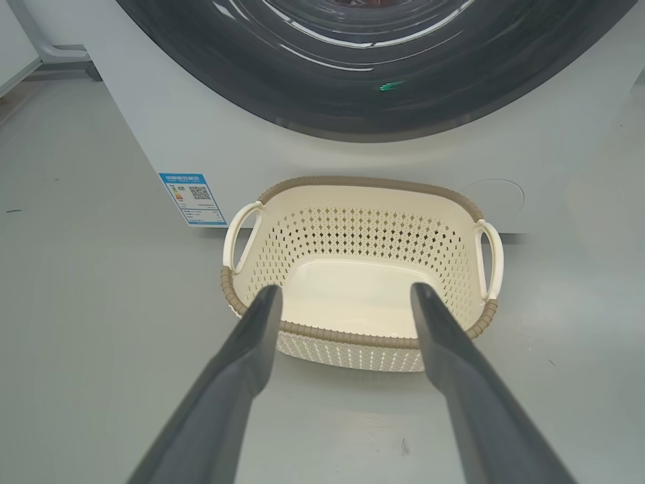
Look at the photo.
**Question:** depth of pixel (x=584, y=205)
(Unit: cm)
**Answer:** Roughly 59.4 cm from the viewpoint.

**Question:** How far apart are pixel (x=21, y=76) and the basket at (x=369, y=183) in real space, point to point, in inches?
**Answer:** About 42.1 in.

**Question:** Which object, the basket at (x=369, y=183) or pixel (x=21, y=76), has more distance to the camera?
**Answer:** Pixel (x=21, y=76) sits farther back.

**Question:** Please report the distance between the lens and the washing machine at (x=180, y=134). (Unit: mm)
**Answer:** About 438 mm from the camera.

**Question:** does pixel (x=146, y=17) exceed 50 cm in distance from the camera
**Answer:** No.

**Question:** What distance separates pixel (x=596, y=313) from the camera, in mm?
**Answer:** It's roughly 448 mm from the lens.

